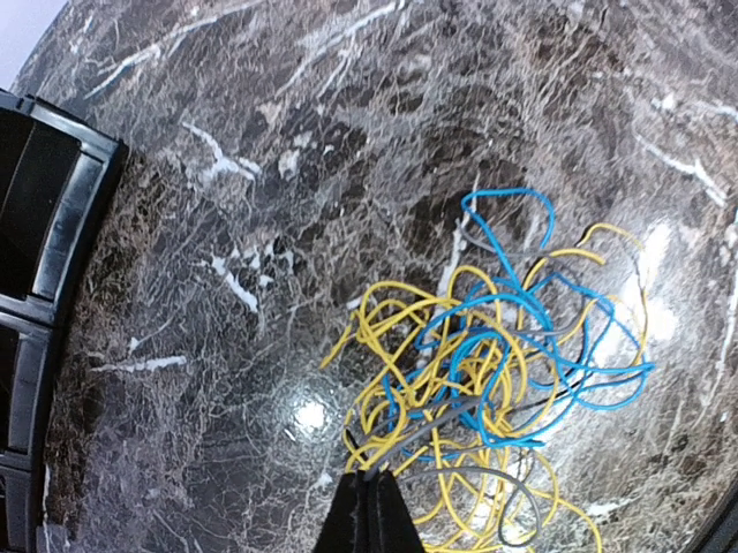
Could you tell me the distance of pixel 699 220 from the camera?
16.0 centimetres

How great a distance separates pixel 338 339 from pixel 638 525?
20.4cm

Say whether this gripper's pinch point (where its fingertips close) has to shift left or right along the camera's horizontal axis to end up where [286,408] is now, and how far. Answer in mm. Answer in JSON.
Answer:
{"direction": "left", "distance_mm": 40}

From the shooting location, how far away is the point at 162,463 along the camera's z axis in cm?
20.7

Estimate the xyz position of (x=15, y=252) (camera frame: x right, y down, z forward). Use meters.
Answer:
(-0.277, -0.020, 0.234)

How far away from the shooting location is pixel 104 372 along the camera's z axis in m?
0.219

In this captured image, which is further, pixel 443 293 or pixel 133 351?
pixel 133 351

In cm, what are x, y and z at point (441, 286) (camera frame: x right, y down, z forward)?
(3.9, 0.4, 18.5)

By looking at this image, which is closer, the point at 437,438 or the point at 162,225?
the point at 437,438

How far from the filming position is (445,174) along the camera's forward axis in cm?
18.8

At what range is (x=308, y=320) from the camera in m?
0.195

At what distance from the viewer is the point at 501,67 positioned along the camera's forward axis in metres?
0.186

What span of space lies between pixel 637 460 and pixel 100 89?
434mm

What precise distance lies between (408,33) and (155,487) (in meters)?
0.319

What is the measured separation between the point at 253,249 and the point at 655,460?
24.8 centimetres

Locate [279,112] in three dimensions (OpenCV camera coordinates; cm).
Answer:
(-4.5, -9.3, 20.7)

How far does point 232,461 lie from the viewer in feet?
0.650

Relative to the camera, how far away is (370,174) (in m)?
0.195

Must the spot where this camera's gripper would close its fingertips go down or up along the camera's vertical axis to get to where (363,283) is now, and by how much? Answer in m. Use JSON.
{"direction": "up", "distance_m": 0.051}

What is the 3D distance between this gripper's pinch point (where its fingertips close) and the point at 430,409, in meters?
0.091

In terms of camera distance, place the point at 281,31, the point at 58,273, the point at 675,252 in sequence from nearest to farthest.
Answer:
1. the point at 675,252
2. the point at 58,273
3. the point at 281,31

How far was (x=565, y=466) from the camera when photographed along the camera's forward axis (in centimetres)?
16.6

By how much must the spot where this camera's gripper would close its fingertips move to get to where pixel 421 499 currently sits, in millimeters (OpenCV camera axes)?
(29, 59, 86)

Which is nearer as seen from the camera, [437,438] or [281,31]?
[437,438]

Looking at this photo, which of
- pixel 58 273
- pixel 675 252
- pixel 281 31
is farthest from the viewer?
pixel 281 31

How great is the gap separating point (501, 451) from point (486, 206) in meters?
0.120

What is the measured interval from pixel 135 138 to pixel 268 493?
238 mm
